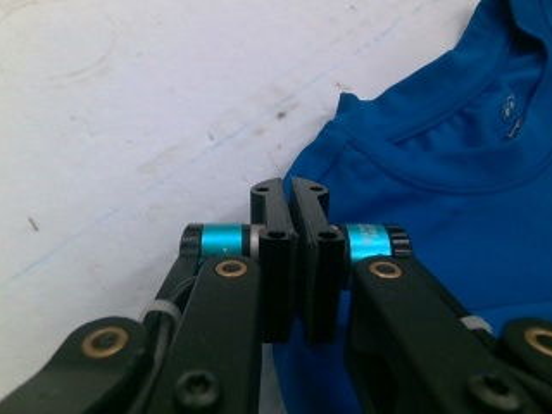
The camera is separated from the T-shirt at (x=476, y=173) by 14.3 cm.
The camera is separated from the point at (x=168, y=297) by 7.4 cm.
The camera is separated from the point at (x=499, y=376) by 5.0 cm.
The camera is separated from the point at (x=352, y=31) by 18.1 cm.
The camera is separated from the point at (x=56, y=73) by 14.3 cm.
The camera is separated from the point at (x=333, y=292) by 8.2 cm.
